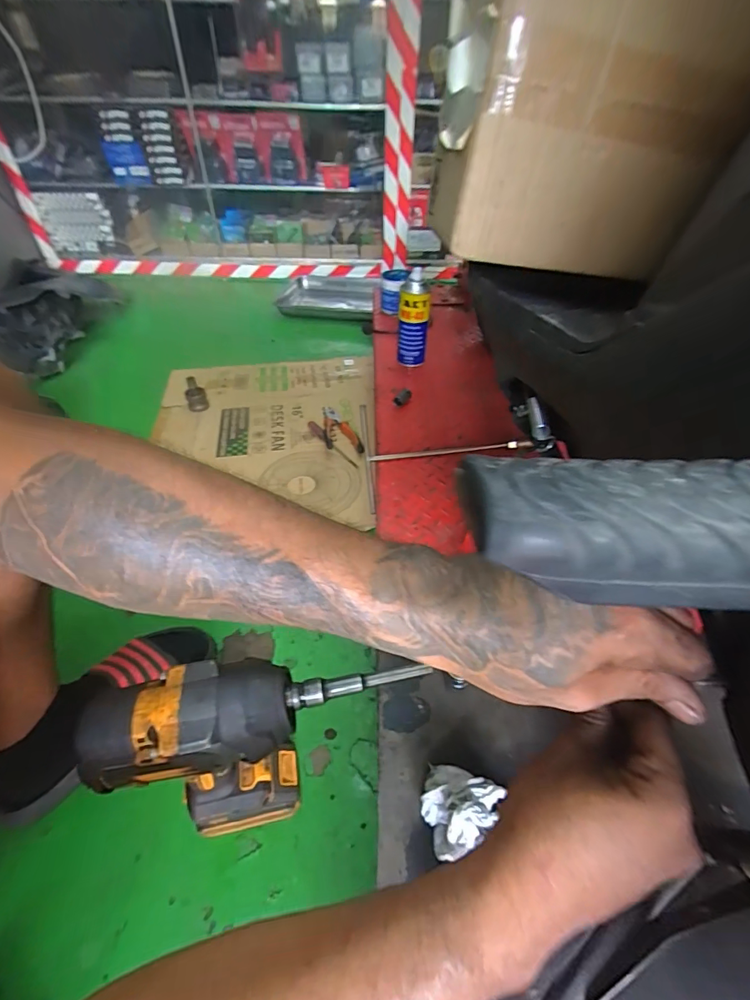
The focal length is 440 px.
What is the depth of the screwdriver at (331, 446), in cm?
98.3
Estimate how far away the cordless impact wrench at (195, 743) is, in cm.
41.4
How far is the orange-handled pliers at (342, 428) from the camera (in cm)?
102.6
